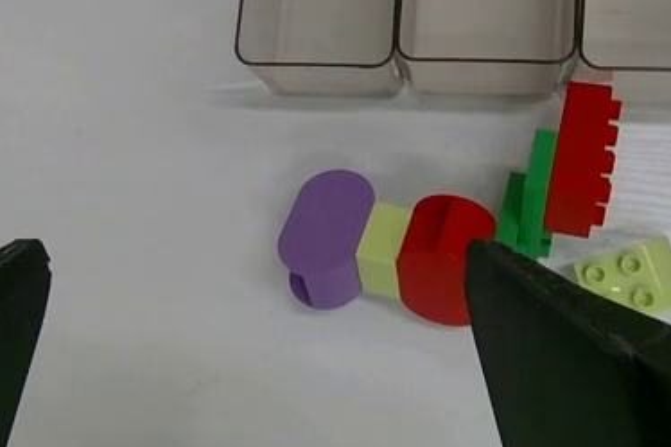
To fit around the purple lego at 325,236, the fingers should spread 3.7 cm.
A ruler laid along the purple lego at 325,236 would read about 6.8 cm.
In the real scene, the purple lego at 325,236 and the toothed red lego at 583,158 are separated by 11.8 cm, point to point.
